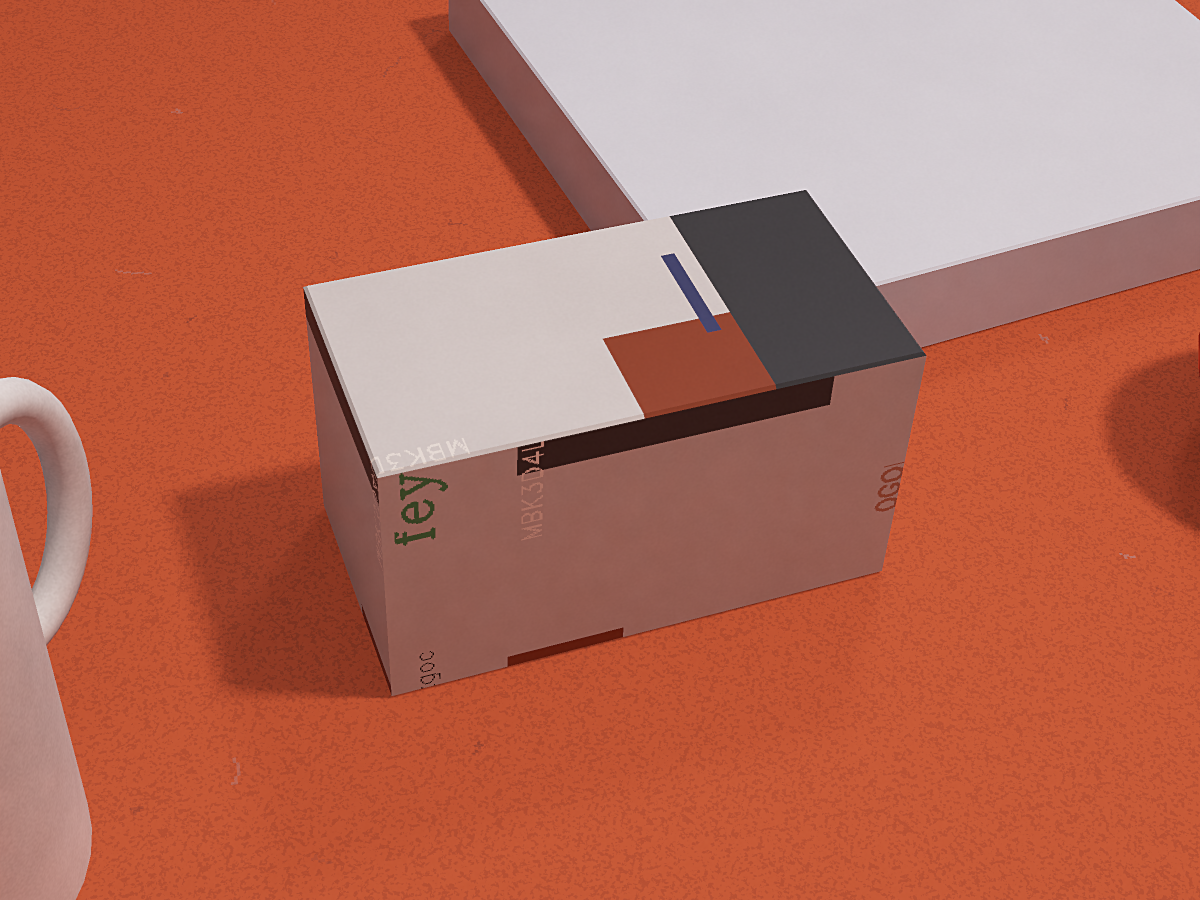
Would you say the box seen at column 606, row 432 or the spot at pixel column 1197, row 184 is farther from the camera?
the spot at pixel column 1197, row 184
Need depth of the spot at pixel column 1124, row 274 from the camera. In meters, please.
0.57 metres
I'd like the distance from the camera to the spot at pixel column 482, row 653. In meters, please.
0.46 metres
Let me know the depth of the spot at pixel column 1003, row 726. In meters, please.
0.46 metres
